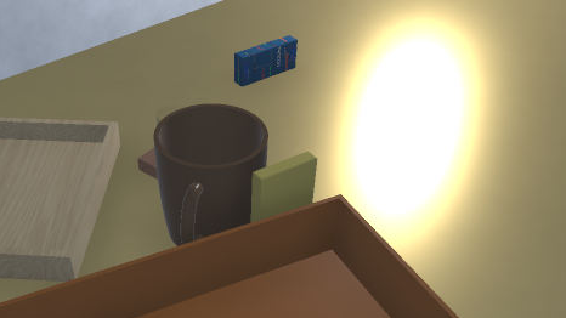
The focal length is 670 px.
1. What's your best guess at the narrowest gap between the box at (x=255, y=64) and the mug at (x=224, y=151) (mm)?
192
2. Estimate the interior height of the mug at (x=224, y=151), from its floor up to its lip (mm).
92
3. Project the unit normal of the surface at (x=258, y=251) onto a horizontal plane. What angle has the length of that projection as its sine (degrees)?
90
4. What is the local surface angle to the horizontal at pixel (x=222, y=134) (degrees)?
89
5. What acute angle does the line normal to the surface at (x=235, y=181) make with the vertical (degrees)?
89
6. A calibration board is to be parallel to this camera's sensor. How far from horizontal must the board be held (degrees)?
54
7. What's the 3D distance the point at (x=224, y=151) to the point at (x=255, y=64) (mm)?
210
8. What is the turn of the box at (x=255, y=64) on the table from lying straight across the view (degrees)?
38
